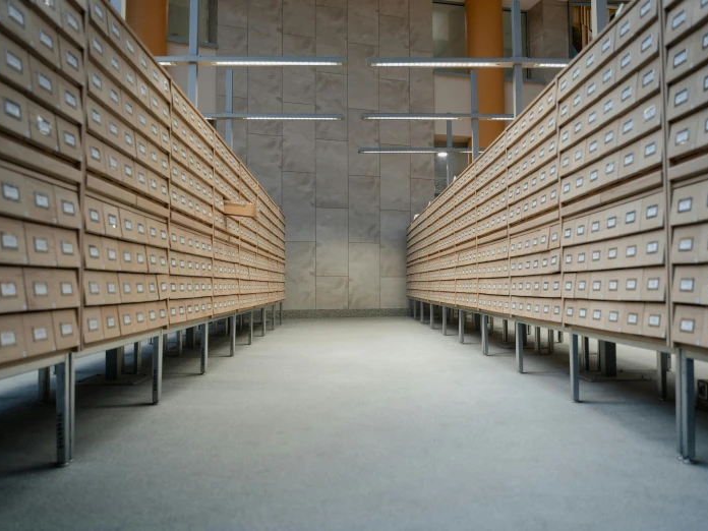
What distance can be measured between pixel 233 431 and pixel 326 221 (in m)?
9.93

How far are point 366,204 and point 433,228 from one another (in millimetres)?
4161

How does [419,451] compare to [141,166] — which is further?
[141,166]

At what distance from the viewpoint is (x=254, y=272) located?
746cm

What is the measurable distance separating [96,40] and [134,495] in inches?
101

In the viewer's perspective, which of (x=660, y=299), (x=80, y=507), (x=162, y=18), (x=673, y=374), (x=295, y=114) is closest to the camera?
(x=80, y=507)

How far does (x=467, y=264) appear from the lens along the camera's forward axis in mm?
6565

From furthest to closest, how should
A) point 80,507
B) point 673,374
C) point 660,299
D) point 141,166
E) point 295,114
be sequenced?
point 295,114, point 673,374, point 141,166, point 660,299, point 80,507

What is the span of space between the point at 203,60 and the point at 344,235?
7.12 meters

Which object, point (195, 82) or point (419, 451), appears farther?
point (195, 82)

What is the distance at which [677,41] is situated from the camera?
7.87 feet

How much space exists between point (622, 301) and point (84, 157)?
133 inches

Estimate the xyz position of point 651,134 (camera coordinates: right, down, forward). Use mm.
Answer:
(1715, -753, 2617)

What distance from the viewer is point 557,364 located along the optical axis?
212 inches

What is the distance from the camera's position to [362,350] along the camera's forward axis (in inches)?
257

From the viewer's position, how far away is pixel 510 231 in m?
4.84

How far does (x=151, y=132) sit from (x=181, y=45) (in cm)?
1045

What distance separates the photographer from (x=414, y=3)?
13303 millimetres

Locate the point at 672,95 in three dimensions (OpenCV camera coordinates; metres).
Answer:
(1.70, -0.91, 2.42)

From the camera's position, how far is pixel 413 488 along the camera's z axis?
2049 mm

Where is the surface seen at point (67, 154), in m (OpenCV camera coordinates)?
(-1.53, -0.60, 2.45)

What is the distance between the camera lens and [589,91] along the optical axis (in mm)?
3267

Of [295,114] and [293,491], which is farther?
[295,114]
